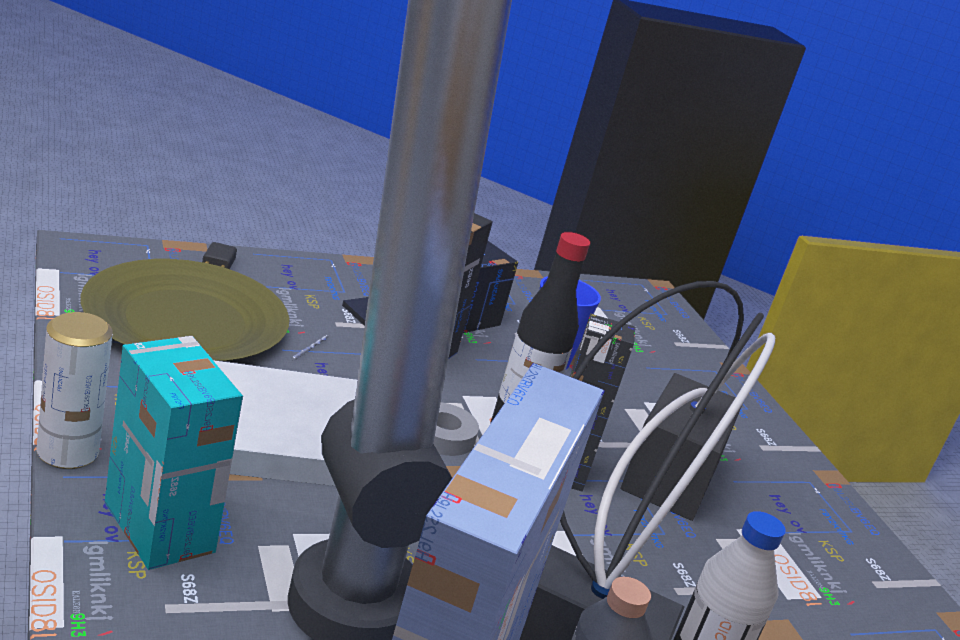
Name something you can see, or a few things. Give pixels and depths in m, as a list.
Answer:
- box (171, 449): 0.893 m

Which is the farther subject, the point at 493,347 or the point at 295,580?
the point at 493,347

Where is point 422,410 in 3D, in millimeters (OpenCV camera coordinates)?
(-41, 65, 840)

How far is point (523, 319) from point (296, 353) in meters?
0.269

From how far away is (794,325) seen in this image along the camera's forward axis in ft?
7.824

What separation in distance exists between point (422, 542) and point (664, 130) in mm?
1862

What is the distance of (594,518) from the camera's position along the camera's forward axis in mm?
1157

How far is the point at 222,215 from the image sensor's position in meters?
3.129

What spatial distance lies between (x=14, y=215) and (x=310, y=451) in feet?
6.709

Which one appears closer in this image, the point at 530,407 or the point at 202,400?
the point at 530,407

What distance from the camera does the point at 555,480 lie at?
0.677 m

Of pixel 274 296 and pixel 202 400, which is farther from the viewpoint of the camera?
pixel 274 296

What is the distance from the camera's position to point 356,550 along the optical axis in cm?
89.7

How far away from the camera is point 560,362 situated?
1.201 metres

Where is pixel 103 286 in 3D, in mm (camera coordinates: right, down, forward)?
(-415, -37, 1291)

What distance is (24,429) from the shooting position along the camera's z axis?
84.15 inches

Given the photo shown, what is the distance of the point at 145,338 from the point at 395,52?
108.94 inches

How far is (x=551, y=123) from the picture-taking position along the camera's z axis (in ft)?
12.131
